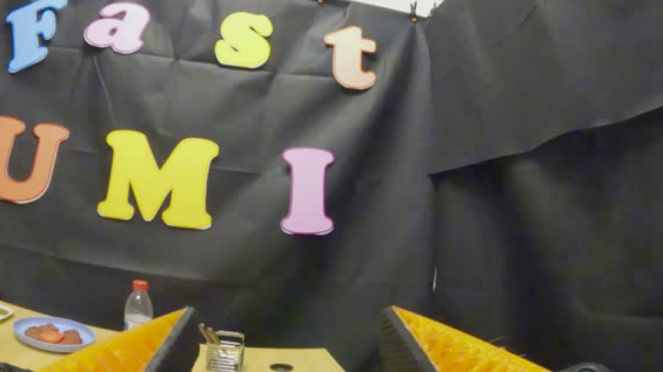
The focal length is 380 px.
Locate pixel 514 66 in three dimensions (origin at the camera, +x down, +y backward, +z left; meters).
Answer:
(-0.332, -0.835, -0.471)

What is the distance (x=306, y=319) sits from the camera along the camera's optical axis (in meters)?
1.134

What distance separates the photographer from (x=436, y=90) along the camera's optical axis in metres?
1.238

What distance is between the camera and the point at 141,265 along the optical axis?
39.38 inches

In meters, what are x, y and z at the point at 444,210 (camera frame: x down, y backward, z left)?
(0.096, -1.166, -0.359)

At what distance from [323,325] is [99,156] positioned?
3.035 feet

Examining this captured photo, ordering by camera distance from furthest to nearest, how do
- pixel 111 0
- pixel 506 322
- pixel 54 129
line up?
pixel 111 0 → pixel 54 129 → pixel 506 322

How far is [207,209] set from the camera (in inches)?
43.16

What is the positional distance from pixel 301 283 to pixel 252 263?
0.169 metres

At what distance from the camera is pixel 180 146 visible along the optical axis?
3.589 ft

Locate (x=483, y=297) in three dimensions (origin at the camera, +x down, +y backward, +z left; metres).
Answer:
(0.352, -0.919, -0.408)

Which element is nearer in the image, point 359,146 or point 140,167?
point 140,167

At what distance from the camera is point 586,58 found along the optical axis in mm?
597

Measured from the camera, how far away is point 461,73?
1084 mm

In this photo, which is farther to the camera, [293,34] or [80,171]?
[293,34]

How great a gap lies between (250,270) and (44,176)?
734 millimetres

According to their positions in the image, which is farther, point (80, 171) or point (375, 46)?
point (375, 46)

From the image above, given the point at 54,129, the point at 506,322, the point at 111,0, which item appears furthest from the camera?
the point at 111,0

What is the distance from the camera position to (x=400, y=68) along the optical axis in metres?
1.287

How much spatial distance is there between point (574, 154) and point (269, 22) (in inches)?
42.94

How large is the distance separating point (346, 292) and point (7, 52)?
152.2 cm

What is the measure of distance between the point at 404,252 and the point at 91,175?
1.016m

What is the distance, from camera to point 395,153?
1.233m
